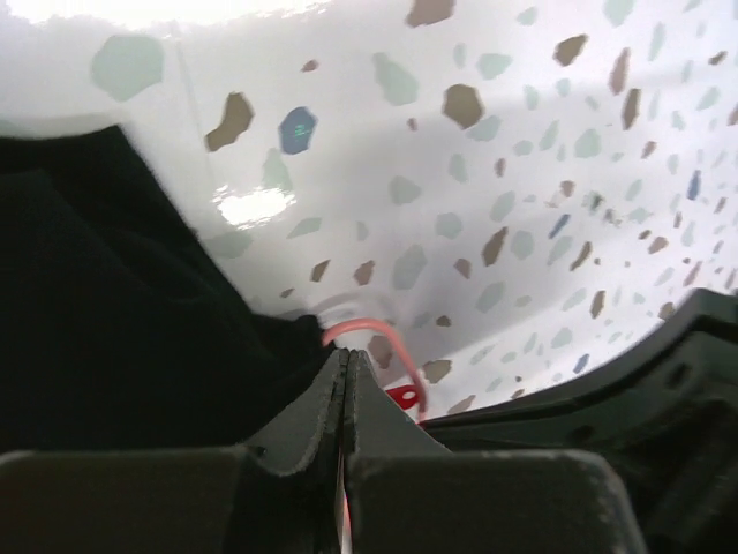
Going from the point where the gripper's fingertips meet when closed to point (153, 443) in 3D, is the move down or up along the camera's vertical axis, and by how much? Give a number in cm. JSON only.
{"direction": "down", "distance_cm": 2.5}

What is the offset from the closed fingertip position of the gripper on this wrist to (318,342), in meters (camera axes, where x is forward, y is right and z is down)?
(0.036, -0.015, 0.001)

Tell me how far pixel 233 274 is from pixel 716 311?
148 mm

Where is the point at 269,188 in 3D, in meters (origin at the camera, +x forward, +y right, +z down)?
(0.154, -0.037, -0.031)

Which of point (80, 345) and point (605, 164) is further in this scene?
point (605, 164)

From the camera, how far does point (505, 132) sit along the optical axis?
19.7 cm

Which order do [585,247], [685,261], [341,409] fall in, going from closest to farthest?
[341,409], [585,247], [685,261]

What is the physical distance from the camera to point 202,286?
140 mm

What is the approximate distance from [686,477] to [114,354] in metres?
0.15

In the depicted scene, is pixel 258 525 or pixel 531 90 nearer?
pixel 258 525

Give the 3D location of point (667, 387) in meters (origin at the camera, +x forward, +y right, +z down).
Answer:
(0.110, 0.072, 0.026)

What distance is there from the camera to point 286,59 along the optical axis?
14.1cm

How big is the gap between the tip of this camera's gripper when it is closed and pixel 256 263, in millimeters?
48

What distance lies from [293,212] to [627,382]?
0.12m

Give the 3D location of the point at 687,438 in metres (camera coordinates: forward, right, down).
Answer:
(0.104, 0.073, 0.037)

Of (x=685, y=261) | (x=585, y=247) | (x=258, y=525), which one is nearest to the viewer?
(x=258, y=525)

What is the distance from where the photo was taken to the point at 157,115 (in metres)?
0.13

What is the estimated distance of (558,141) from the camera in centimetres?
21.5

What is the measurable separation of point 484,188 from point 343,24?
3.66 inches

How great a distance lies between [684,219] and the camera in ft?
1.00

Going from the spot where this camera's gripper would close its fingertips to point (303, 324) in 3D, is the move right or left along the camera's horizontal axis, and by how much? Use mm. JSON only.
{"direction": "left", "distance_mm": 21}

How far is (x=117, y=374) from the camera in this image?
0.12m

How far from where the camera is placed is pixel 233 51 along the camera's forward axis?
132 mm

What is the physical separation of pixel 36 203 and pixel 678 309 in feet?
0.60

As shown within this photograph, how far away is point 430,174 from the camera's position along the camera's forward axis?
0.18 metres

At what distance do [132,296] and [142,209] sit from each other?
0.088 ft

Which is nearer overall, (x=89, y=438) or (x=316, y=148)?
(x=89, y=438)
